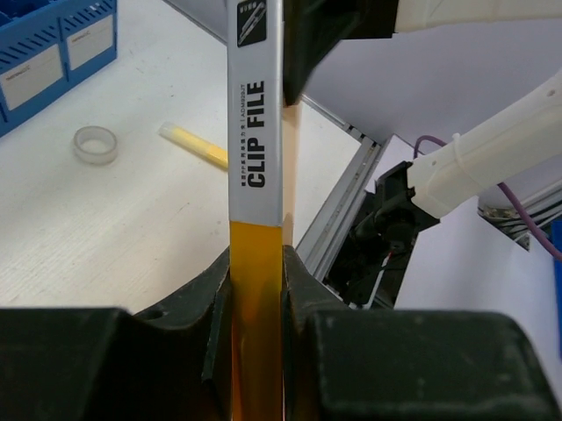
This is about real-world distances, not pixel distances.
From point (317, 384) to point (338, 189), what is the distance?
22.27 inches

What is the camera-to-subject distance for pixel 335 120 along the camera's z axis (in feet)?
2.30

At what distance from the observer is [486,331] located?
32 mm

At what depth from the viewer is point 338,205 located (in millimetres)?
571

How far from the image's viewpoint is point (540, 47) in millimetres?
512

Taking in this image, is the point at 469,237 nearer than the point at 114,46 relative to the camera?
No

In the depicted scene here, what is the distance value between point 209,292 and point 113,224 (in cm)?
36.7

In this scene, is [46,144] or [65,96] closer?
[46,144]

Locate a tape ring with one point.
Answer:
(95,145)

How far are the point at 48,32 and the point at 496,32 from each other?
619 millimetres

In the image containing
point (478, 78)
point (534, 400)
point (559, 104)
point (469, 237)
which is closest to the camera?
point (534, 400)

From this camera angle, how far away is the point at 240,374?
106 millimetres

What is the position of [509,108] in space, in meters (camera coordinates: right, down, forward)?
(0.229, -0.103, 0.332)

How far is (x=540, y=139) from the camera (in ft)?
1.00

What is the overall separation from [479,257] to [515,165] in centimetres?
34.9

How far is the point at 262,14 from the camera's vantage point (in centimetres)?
8.9

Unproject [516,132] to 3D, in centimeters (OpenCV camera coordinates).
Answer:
(22.3, -7.5, 31.4)

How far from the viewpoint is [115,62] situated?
1.781 feet
